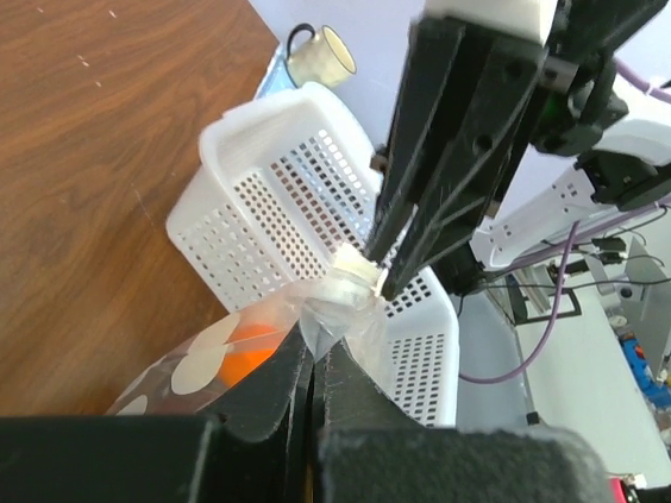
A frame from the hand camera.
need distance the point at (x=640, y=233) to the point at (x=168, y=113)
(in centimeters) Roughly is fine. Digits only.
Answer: 114
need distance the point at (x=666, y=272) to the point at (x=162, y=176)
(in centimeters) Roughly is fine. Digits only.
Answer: 102
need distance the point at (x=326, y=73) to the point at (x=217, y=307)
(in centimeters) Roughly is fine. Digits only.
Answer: 48
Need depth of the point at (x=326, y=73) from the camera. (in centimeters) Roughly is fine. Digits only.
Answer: 74
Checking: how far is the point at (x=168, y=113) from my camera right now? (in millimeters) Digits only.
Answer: 472
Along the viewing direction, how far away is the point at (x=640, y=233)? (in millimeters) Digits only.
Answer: 1125
